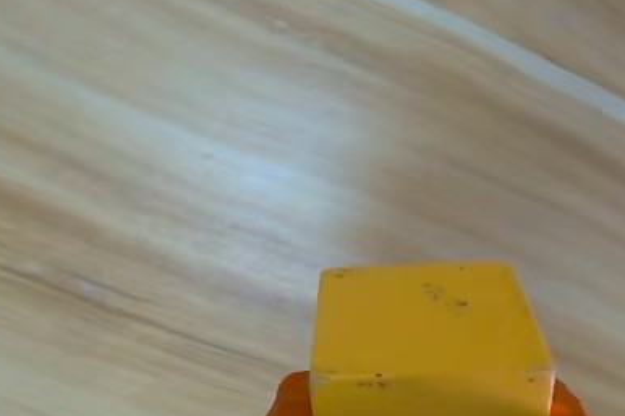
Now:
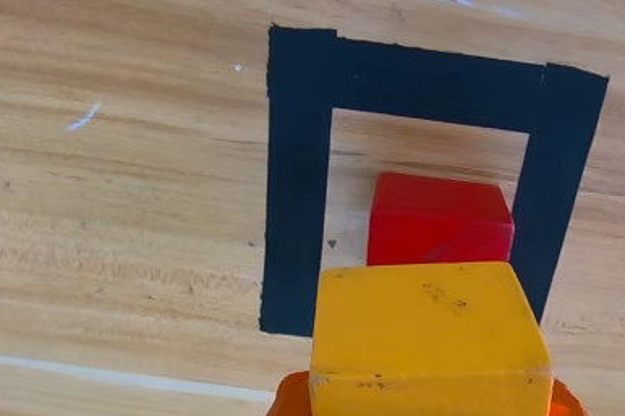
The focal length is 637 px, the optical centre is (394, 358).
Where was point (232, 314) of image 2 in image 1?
out of view
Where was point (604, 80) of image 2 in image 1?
out of view
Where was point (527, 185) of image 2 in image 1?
out of view
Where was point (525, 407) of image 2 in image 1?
moved
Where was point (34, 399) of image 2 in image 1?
out of view
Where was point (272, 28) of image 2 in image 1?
out of view
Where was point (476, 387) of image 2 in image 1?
moved
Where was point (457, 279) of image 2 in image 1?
moved
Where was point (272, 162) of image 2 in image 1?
out of view
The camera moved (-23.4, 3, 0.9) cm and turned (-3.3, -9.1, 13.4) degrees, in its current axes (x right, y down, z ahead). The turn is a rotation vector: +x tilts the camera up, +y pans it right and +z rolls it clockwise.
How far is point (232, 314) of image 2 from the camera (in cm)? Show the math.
Same point in image 1: out of view, so can't triangulate
Depth ≈ 23.5 cm
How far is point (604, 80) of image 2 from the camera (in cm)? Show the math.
Same point in image 1: out of view, so can't triangulate
Depth ≈ 19.0 cm
